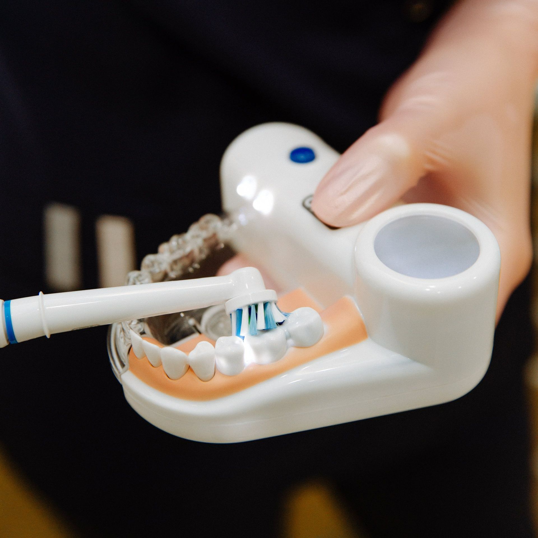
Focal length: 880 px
Prompt: Looking at this photo, what's the depth of the blue ring on nozzle? Measure in millimetres. Reply in plain English.
Response: It's roughly 220 mm from the lens.

Prompt: Report the longest visible dimension of the blue ring on nozzle. Measure in millimetres. Reply in plain English.
Response: I'd guess 11 mm.

Prompt: How far are the blue ring on nozzle near (x=9, y=322) and the white model base near (x=303, y=397) from each other? Measure in millimetres. Reply in plain English.
Response: roughly 79 mm

Prompt: how long is the toothbrush bristles near (x=257, y=318)
Measure in millimetres. Reply in plain English.
Response: I'd put the toothbrush bristles near (x=257, y=318) at 15 mm.

